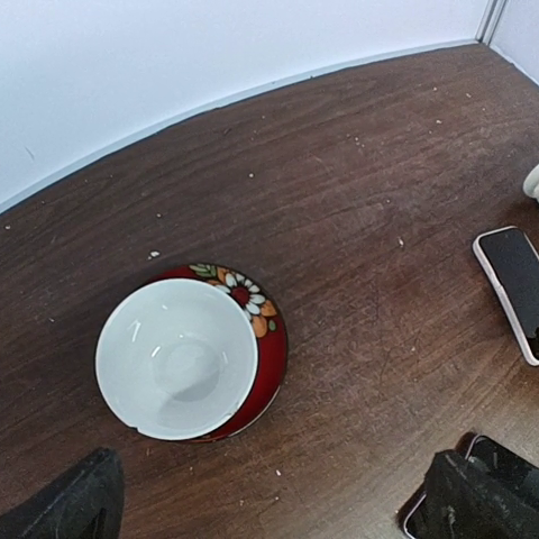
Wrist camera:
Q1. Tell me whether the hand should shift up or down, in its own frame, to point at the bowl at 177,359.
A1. Down

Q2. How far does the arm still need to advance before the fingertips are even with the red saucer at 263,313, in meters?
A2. 0.222 m

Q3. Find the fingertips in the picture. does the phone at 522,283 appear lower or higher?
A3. Higher

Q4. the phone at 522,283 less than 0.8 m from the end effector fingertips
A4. Yes

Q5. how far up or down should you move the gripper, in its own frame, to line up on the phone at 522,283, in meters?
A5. Down 0.055 m

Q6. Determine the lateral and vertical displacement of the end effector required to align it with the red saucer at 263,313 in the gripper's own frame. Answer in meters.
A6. Left 0.011 m, down 0.074 m

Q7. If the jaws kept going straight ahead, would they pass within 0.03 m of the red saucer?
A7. No

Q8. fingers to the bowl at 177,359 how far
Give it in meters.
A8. 0.217 m

